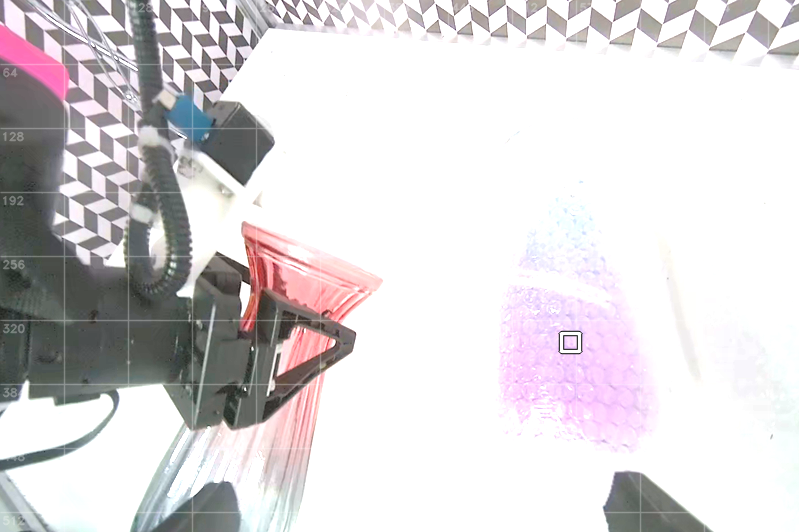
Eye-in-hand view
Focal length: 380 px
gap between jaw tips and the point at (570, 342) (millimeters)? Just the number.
183
